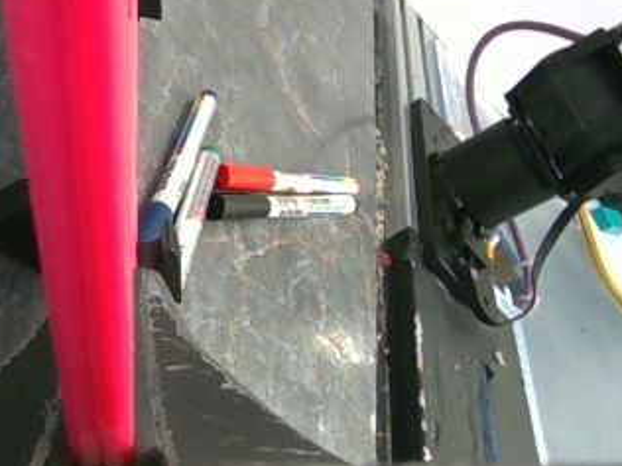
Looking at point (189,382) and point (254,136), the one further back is point (254,136).
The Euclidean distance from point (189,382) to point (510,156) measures 0.52 m.
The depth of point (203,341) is 0.32 m.
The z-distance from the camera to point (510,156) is 0.59 m.
